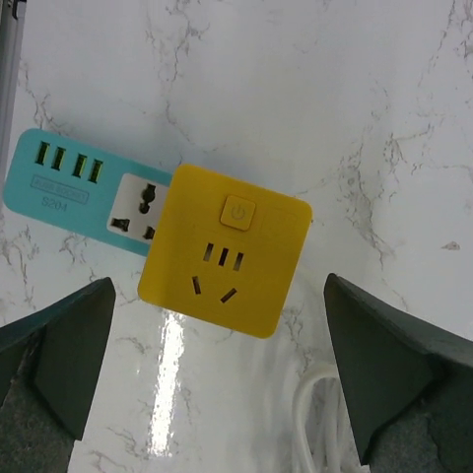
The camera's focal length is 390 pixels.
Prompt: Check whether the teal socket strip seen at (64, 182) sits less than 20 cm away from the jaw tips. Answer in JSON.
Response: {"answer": true}

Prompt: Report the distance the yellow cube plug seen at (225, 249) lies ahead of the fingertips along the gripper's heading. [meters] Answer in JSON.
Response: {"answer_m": 0.015}

